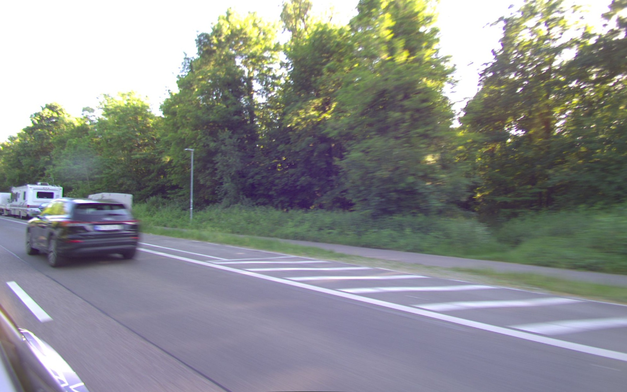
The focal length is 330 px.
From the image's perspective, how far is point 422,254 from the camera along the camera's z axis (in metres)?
11.1

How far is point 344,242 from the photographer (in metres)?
13.5

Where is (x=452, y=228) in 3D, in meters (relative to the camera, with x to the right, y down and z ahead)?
(5.44, 1.25, 12.29)

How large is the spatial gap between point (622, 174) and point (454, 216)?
10.0 meters

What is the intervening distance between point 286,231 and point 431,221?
6.66m

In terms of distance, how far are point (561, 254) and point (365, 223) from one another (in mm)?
6937

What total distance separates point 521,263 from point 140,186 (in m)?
39.7

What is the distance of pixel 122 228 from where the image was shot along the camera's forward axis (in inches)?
251

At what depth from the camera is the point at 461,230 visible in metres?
11.9

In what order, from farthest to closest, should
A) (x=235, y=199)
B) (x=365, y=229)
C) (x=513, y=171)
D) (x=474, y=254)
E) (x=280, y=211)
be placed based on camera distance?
(x=513, y=171)
(x=235, y=199)
(x=280, y=211)
(x=365, y=229)
(x=474, y=254)

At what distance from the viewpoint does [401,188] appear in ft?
43.0

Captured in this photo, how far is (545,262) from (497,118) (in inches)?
854

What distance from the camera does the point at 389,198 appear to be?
1354 centimetres

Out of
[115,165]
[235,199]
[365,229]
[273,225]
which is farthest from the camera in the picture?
[115,165]

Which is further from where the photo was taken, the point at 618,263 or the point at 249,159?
the point at 249,159

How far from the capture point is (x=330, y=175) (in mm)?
24505

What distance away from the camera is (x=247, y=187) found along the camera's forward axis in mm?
26603

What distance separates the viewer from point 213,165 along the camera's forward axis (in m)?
26.3

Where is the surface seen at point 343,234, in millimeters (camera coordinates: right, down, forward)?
(1551, 1686, 14415)

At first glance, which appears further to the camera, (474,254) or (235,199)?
(235,199)

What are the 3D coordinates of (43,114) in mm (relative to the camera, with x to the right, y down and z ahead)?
(-44899, -13167, 55179)

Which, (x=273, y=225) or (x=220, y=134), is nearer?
(x=273, y=225)

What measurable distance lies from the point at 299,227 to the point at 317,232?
117 centimetres
